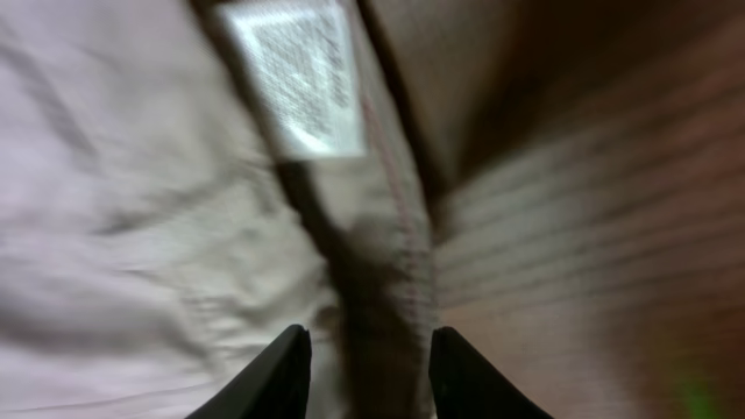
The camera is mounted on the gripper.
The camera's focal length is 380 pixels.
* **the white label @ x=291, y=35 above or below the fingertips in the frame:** Above.
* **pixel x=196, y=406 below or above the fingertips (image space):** Below.
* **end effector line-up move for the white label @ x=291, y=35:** Left: 1 inch / up: 3 inches.
